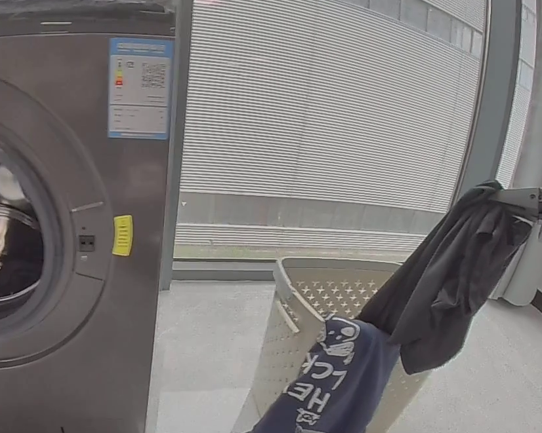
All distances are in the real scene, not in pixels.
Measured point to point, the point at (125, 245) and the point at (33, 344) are 22.3 cm apart.
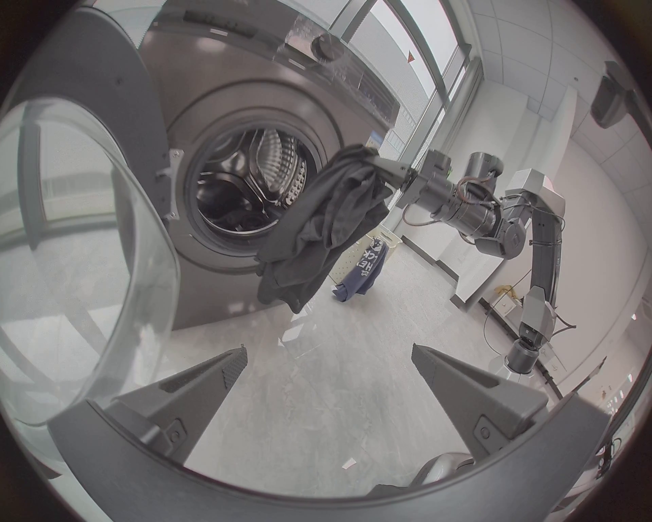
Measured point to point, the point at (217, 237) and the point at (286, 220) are 21.8 cm apart.
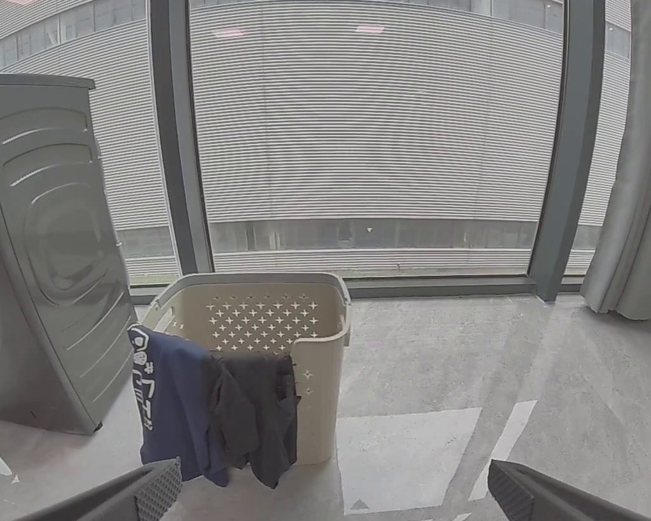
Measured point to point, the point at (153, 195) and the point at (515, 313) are 151.7 cm apart.
